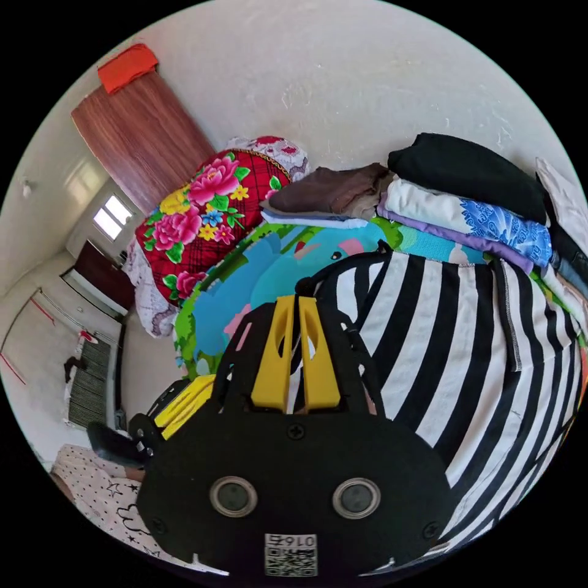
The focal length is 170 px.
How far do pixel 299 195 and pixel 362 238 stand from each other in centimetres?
30.1

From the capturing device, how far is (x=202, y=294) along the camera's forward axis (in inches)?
22.03

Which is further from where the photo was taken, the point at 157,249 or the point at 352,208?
the point at 157,249

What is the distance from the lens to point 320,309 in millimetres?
103

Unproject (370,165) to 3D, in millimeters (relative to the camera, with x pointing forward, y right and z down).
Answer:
(454, 253, -453)

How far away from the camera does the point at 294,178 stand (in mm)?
697

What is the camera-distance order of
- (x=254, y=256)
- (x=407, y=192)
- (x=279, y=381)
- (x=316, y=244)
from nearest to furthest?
(x=279, y=381), (x=407, y=192), (x=316, y=244), (x=254, y=256)

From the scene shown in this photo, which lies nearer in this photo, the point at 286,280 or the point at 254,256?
the point at 286,280

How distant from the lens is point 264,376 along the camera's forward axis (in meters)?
0.07

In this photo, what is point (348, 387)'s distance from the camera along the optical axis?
0.203ft

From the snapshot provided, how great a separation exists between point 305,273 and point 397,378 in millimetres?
295

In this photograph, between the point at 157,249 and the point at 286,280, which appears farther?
the point at 157,249

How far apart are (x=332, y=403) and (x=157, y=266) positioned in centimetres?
76.4

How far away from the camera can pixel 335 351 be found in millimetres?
77

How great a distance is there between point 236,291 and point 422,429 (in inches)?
20.49

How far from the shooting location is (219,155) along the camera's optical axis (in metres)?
0.67

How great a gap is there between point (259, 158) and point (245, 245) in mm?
423

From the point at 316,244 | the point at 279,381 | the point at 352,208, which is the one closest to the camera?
the point at 279,381

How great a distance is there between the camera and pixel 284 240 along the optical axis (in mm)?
534

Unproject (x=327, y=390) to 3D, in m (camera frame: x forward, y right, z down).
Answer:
(0.062, 0.012, 0.037)

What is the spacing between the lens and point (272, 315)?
0.10m

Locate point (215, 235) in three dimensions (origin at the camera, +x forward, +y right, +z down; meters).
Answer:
(0.592, -0.309, -0.240)

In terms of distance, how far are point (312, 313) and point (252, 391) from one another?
0.180ft
